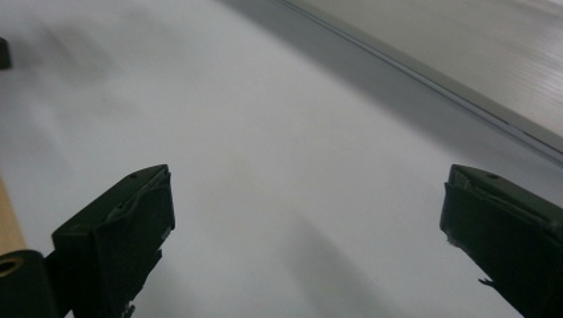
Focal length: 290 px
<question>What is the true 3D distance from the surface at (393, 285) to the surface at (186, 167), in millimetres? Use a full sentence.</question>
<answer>Taking depth into account, the surface at (393, 285) and the surface at (186, 167) are 139 millimetres apart.</answer>
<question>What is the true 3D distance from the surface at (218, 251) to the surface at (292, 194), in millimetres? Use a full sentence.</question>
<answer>Taking depth into account, the surface at (218, 251) and the surface at (292, 194) are 54 millimetres apart.</answer>
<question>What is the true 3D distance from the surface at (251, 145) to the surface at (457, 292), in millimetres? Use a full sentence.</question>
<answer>Taking depth into account, the surface at (251, 145) and the surface at (457, 292) are 143 millimetres apart.</answer>
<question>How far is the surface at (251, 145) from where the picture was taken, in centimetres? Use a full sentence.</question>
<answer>The surface at (251, 145) sits 19.6 centimetres from the camera.</answer>
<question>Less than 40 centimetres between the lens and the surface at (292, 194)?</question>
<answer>Yes</answer>
